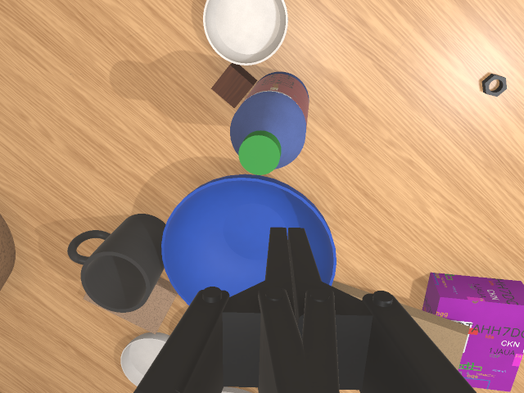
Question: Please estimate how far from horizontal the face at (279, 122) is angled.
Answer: 63°

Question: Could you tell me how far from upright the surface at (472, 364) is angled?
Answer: 90°

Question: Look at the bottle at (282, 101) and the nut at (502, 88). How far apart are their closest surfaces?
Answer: 0.17 m

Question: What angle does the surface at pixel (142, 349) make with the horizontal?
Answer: 0°

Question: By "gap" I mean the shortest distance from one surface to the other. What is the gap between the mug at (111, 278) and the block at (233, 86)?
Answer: 0.18 m

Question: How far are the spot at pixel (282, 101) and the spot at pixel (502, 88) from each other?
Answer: 0.24 m

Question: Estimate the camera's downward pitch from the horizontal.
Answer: 66°

